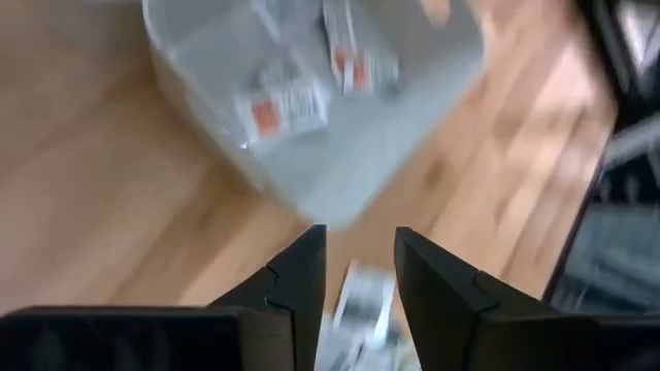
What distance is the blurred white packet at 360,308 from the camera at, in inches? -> It's about 10.8 inches away.
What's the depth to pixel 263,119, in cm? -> Depth: 22.8 centimetres.
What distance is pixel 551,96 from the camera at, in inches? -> Close to 17.6 inches.
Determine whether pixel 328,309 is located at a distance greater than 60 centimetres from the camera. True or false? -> False.
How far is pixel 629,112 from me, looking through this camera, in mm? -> About 547 millimetres.
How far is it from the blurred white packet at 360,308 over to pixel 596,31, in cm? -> Roughly 55.6 centimetres.
